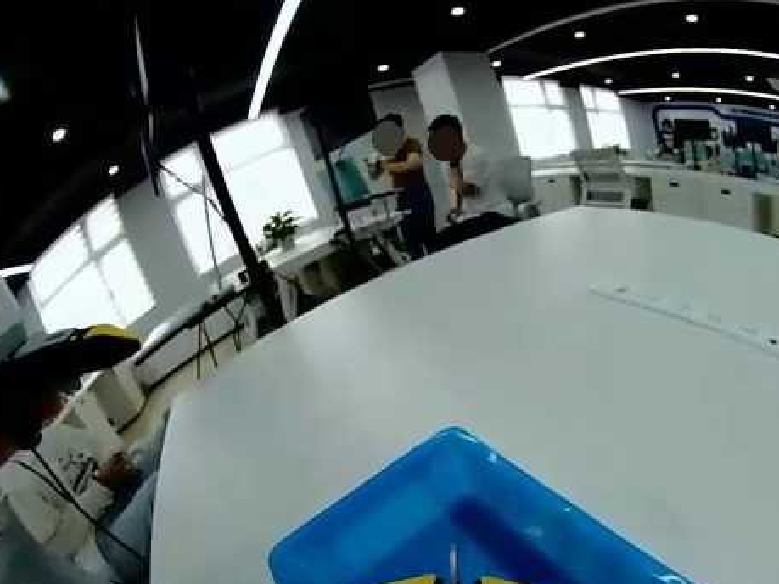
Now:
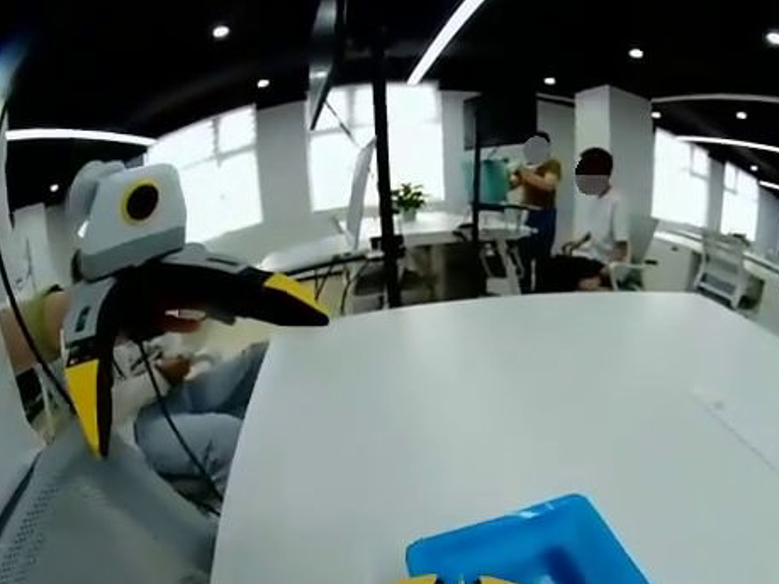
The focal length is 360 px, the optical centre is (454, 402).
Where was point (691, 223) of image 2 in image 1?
[562, 153]
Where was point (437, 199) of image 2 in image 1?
[310, 219]
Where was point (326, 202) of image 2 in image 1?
[208, 263]
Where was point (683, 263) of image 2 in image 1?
[565, 191]
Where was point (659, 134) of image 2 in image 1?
[505, 81]
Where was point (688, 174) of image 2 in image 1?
[545, 109]
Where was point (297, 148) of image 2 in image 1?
[165, 221]
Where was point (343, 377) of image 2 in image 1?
[235, 412]
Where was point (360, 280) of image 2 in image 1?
[259, 324]
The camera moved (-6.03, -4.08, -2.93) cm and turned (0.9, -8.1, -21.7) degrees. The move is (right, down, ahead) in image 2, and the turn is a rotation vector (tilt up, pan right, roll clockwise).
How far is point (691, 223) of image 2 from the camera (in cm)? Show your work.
Match in image 1: (562, 153)
Lens distortion: too large to triangulate
Depth by eye ≈ 392.6 cm
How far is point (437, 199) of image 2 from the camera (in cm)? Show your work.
Match in image 1: (310, 219)
Lens distortion: too large to triangulate
Depth by eye ≈ 378.2 cm
